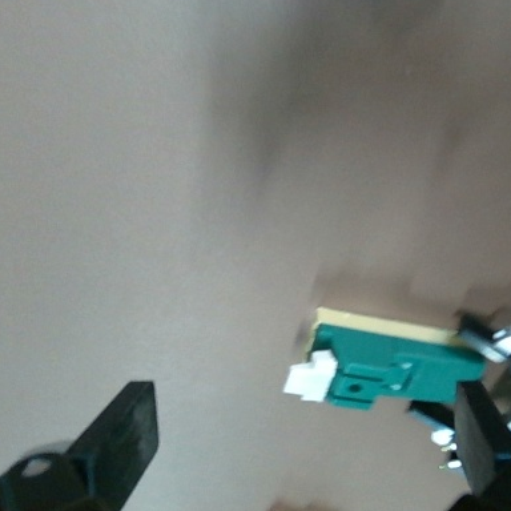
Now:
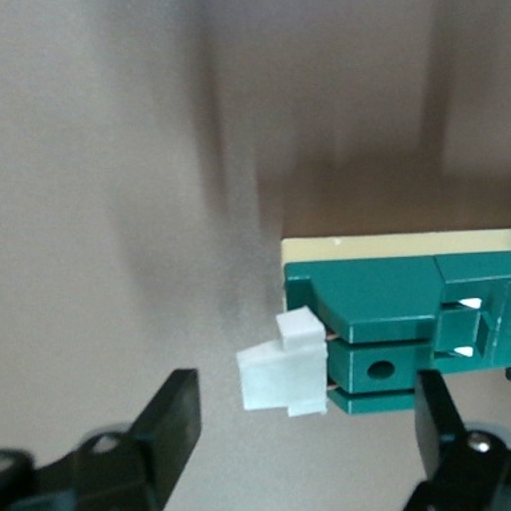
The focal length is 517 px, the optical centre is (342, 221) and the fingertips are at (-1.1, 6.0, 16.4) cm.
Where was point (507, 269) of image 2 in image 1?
[428, 353]
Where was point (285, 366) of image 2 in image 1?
[310, 377]
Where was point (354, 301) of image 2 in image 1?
[351, 352]
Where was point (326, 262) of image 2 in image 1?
[341, 328]
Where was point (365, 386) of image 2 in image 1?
[344, 394]
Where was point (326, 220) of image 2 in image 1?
[345, 302]
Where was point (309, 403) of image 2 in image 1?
[314, 396]
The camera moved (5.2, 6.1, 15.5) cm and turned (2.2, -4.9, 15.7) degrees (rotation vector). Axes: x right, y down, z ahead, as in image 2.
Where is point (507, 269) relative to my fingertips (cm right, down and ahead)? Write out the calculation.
In image 1: (428, 353)
Lens distortion: small
With the camera's turn undone = (428, 353) rotated by (-2.2, 4.9, -15.7) degrees = (511, 342)
Shift in y = 342 - 269 = 73 px
Pixels from centre = 342 - 221 = 121 px
Depth = (focal length * move down - pixels from centre * move ahead) / shift = (517 * 6.1 - 121 * 15.5) / 73 = (3153.7 - 1875.5) / 73 = 1278.2 / 73 = 17.5 cm
Right of the camera = (x - centre x) * depth / focal length = (507 - 342) * 17.5 / 517 = 5.6 cm
Down from the camera = (y - centre y) * depth / focal length = (269 - 221) * 17.5 / 517 = 1.6 cm
From the fingertips = (right, down, depth) - fingertips = (5.6, 1.6, 17.5) - (-1.1, 6.0, 16.4) = (6.7, -4.4, 1.1) cm
Between the fingers? no
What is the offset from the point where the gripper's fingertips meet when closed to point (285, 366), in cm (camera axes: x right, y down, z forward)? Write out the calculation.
In image 1: (310, 377)
Lens distortion: small
With the camera's turn undone = (310, 377) rotated by (-2.2, 4.9, -15.7) degrees = (400, 396)
Shift in x = 400 - 285 = 115 px
Pixels from centre = 400 - 342 = 58 px
Depth = (focal length * move right - pixels from centre * move ahead) / shift = (517 * 5.2 - 58 * 15.5) / 115 = (2688.4 - 899) / 115 = 1789.4 / 115 = 15.6 cm
Right of the camera = (x - centre x) * depth / focal length = (285 - 342) * 15.6 / 517 = -1.7 cm
Down from the camera = (y - centre y) * depth / focal length = (366 - 221) * 15.6 / 517 = 4.4 cm
From the fingertips = (right, down, depth) - fingertips = (-1.7, 4.4, 15.6) - (-1.1, 6.0, 16.4) = (-0.6, -1.6, -0.8) cm
Between the fingers? maybe
